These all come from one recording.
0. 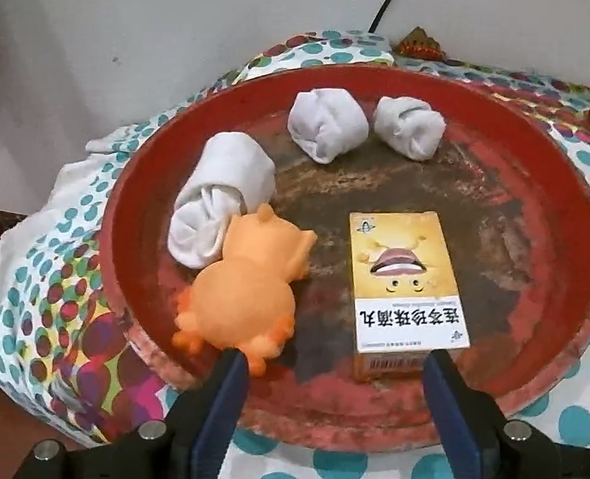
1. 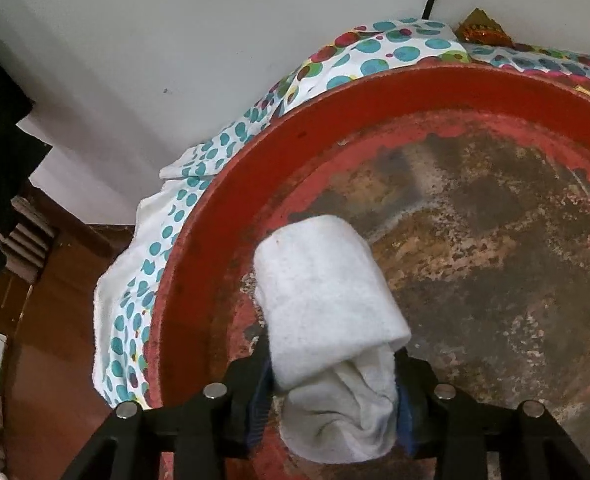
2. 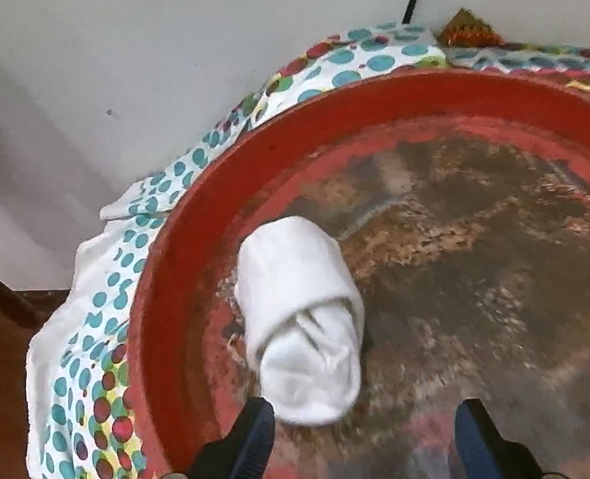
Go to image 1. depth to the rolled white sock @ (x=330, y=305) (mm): 94
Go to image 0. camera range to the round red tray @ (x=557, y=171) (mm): 229
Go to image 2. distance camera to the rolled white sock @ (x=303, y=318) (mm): 149
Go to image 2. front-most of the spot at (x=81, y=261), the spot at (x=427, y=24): spot at (x=427, y=24)
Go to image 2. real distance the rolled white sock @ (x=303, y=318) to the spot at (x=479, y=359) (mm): 83
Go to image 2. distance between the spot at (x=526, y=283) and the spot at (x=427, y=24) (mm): 325
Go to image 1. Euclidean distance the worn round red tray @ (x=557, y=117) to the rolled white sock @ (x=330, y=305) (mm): 207
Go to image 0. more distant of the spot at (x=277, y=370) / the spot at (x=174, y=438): spot at (x=277, y=370)
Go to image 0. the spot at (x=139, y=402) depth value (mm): 175
